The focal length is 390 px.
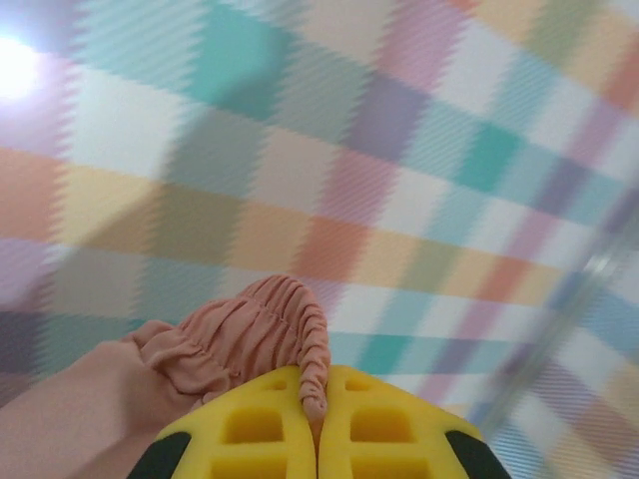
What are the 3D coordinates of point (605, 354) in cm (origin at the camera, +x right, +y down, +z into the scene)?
(54.3, 21.2, 72.2)

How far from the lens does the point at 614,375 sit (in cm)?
70.5

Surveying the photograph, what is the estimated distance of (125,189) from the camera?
386 mm

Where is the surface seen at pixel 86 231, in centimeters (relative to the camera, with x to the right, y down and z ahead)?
(-22.9, -1.0, 39.2)

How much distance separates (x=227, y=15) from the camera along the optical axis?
0.346m

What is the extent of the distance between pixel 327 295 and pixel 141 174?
28.9 centimetres

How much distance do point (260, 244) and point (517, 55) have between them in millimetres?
387

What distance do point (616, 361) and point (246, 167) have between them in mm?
749

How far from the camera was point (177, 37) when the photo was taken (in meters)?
0.340

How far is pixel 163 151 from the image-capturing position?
382mm

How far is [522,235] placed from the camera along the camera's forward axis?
25.08 inches

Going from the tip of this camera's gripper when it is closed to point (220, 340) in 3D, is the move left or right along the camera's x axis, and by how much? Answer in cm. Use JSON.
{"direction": "left", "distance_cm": 2.9}

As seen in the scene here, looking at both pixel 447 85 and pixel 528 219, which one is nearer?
pixel 447 85

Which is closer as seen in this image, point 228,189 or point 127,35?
point 127,35

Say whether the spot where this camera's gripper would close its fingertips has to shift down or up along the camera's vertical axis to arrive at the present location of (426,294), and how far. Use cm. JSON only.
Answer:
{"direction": "down", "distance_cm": 5.1}

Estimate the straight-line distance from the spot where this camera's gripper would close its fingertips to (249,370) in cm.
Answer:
2.6

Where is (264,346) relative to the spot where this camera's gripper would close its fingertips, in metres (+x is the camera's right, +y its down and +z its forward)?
(-0.014, -0.006, 0.014)

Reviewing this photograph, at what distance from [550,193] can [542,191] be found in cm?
1.9

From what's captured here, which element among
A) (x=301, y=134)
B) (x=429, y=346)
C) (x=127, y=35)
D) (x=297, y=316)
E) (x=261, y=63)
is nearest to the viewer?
(x=297, y=316)

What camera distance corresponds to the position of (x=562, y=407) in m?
0.771

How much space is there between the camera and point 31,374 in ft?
1.465

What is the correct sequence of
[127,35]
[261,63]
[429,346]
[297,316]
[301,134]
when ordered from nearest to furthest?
[297,316]
[127,35]
[261,63]
[301,134]
[429,346]

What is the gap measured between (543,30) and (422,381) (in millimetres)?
592

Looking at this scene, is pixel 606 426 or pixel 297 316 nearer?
pixel 297 316

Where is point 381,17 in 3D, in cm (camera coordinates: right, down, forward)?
(6.9, -22.5, 39.2)

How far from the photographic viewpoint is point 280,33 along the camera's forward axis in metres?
0.368

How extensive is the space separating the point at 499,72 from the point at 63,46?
0.459 m
